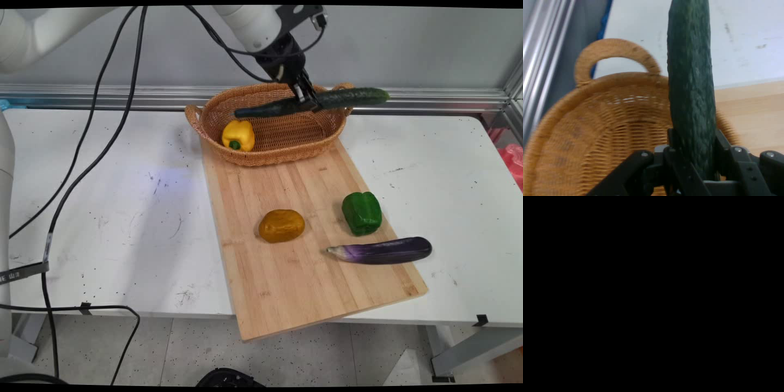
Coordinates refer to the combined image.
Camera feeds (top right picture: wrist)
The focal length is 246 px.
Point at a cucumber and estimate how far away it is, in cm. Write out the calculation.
Position in the image: (691, 86)
Opposite edges: (669, 90), (713, 87)
Apparent size = sqrt((713 - 669)^2 + (90 - 87)^2) = 44 px
Physical size: about 2.7 cm
Depth = focal length * physical size / apparent size = 246 * 2.7 / 44 = 15.1 cm
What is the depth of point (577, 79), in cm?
30.8
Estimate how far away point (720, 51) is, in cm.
39.0
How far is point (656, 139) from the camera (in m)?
0.35
